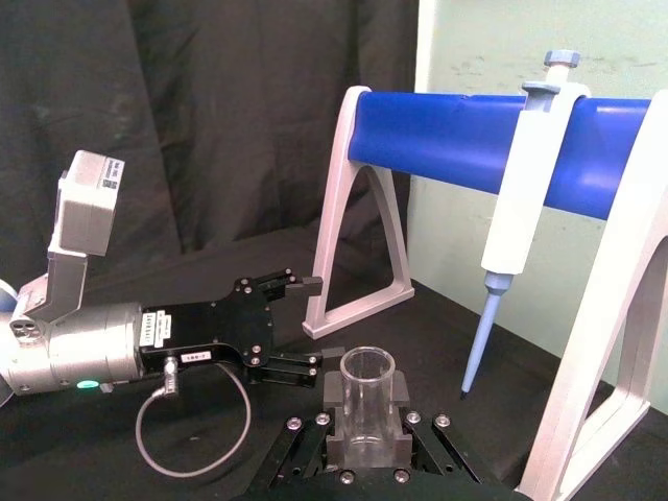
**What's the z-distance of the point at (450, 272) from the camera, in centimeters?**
100 centimeters

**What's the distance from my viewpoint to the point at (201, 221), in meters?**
0.75 meters

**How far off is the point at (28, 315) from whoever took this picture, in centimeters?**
25 centimeters

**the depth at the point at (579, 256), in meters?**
0.70 meters

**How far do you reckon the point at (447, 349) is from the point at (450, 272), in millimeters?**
545 millimeters

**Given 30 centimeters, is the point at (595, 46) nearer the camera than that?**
No

